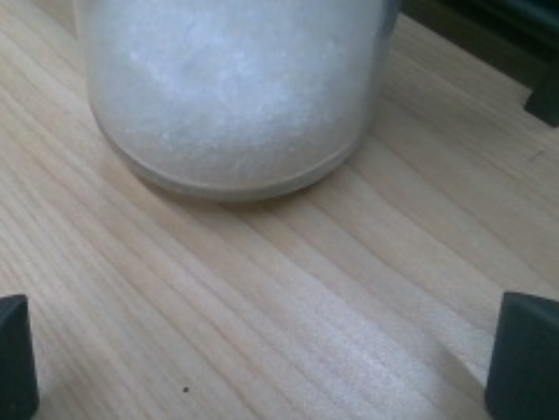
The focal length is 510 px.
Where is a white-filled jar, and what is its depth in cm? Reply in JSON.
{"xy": [237, 80], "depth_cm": 11.3}
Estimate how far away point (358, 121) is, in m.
0.13
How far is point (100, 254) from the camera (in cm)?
13.8
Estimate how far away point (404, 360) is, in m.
0.12
